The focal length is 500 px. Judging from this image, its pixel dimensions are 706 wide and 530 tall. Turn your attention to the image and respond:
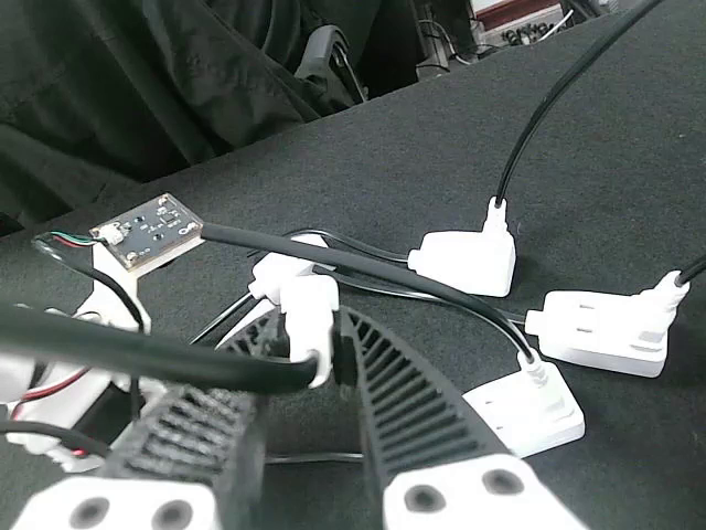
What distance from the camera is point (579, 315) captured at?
214 mm

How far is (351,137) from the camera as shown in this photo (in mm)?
389

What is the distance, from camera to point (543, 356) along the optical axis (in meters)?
0.232

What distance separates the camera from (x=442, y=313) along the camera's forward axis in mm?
268

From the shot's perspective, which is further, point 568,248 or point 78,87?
point 78,87

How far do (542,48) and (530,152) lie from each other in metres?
0.102

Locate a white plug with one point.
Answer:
(301, 289)

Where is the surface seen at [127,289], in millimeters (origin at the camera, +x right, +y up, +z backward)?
(-93, -13, -213)

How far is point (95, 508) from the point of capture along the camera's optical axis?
72 millimetres

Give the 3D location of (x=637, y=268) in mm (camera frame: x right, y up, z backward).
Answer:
(138, -5, -239)

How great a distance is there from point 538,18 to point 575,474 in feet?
4.422

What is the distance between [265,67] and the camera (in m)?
0.427

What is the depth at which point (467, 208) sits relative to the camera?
0.303 meters

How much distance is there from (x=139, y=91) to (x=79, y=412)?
29.6 cm

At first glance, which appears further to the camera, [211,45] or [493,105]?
[211,45]

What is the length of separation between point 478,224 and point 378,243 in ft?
0.203

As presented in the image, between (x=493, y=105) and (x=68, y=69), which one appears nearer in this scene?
(x=493, y=105)

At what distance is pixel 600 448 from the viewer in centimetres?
20.2
